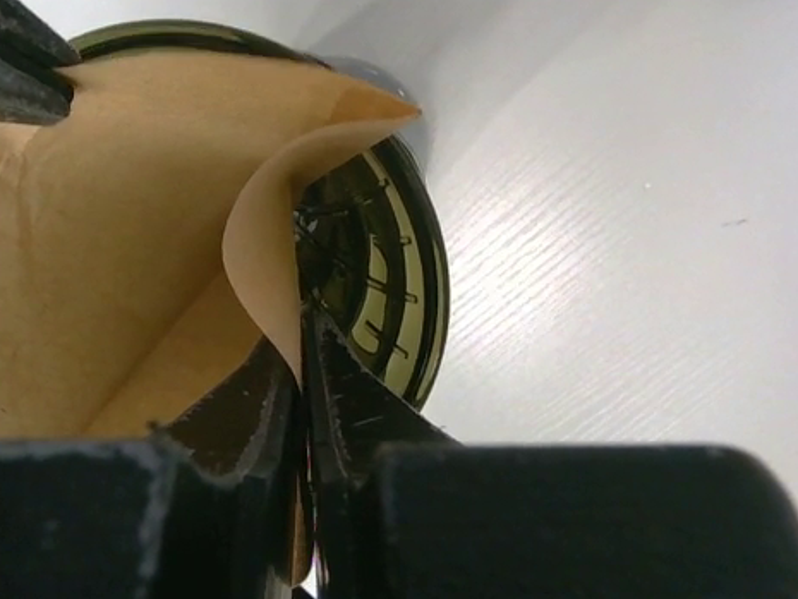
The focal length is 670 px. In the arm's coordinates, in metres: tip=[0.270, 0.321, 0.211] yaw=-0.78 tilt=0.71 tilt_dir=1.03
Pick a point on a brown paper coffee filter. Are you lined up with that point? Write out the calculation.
Brown paper coffee filter: pixel (66, 256)
Where the gripper would land if it went straight down: (377, 203)
Gap right in the picture ≈ -0.044 m
Gap up in the picture ≈ 0.017 m, ignoring height (the point only appears below the landing spot because of the viewpoint)
Picture right, in the arm's axes = (cos(yaw), sin(yaw)) = (cos(-0.78), sin(-0.78)) = (0.711, -0.703)
Picture up, in the arm's axes = (-sin(yaw), cos(yaw)) = (0.703, 0.711)
Move = gap right · picture right + gap up · picture up = -0.044 · (0.711, -0.703) + 0.017 · (0.703, 0.711) = (-0.019, 0.043) m
Goal = tip + move = (0.270, 0.321) + (-0.019, 0.043) = (0.251, 0.364) m
Distance to move = √((-0.019)² + 0.043²) = 0.047 m
Lined up (within 0.02 m)? 0.047 ≥ 0.02, so no
